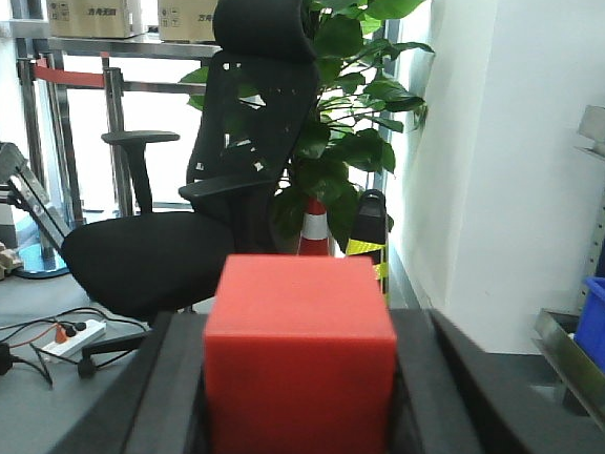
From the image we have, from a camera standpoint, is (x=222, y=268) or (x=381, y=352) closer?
(x=381, y=352)

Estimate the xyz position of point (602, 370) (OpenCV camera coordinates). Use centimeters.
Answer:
(65.0, 31.1, 116.4)

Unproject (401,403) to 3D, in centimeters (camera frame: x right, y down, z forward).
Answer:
(1.5, 2.7, 8.2)

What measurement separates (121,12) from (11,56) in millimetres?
791

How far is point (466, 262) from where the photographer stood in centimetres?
147.7

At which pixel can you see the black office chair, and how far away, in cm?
[157, 259], 132.1 cm

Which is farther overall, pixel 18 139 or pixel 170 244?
pixel 18 139

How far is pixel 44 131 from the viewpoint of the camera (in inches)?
91.29

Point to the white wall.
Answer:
[502,180]

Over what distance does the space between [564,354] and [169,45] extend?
5.082 ft

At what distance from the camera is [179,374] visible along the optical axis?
0.276 feet

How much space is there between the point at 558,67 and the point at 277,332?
1.392m

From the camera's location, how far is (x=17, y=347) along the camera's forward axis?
5.566 ft

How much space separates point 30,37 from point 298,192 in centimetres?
142.9

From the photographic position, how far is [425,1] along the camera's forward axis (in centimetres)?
179.7

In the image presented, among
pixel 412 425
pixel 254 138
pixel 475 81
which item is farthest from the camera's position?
pixel 254 138

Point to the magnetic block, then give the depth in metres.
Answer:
(297,385), 0.083 metres

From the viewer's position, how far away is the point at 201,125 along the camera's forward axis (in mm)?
1615

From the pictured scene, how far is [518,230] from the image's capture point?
1426 mm

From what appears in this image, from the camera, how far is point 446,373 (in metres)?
0.086

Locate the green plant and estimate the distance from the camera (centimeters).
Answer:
(350, 127), 186.2 centimeters
